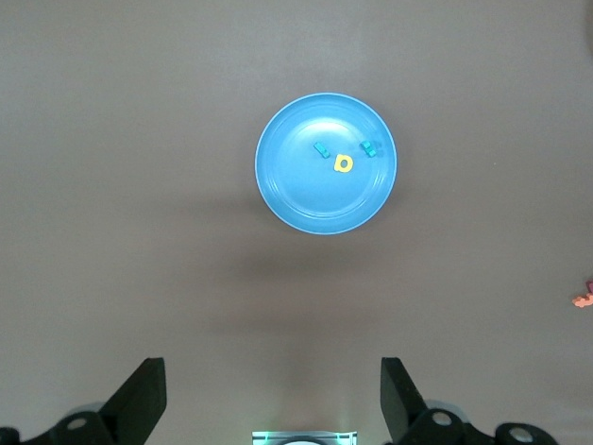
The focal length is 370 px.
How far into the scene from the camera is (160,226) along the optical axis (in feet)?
1.847

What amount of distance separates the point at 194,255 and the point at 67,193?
0.689ft

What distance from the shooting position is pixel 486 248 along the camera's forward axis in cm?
56.8

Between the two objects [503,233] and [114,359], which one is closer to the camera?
[503,233]

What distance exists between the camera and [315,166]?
1.742ft

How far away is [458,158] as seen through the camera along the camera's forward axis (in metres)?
0.530

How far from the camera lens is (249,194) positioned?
54.8 centimetres

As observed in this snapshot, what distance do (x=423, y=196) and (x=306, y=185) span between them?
0.176 metres

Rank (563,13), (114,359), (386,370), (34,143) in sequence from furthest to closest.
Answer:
(114,359)
(34,143)
(563,13)
(386,370)

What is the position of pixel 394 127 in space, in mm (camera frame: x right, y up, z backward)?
(139, 135, -520)

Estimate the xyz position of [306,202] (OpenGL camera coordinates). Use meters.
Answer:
(0.015, 0.029, -0.544)

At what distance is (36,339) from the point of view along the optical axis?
620 millimetres

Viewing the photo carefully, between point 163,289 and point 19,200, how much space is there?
9.99 inches

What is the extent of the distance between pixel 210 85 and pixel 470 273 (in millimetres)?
486

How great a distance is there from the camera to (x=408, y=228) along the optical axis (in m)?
0.559

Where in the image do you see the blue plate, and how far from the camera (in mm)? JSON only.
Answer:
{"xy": [300, 195], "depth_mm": 541}

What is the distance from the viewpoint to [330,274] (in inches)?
22.87

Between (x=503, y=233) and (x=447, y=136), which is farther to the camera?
(x=503, y=233)
